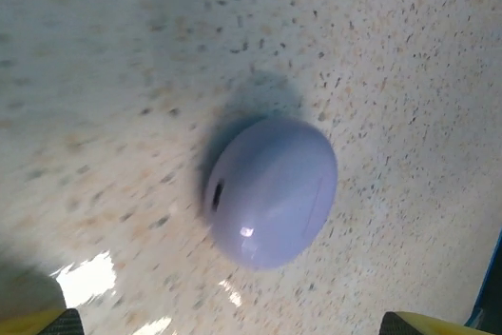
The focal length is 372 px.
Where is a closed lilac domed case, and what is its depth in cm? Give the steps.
Position in the image: (269, 193)
Edges: (228, 254), (313, 127)
Size in pixels = sqrt((313 - 228)^2 + (254 - 127)^2) = 153 px
Real size ≈ 4.5 cm
Depth = focal length * real size / size in pixels = 372 * 4.5 / 153 = 10.9 cm
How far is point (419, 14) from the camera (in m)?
0.162
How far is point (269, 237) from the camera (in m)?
0.109
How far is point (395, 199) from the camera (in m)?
0.212
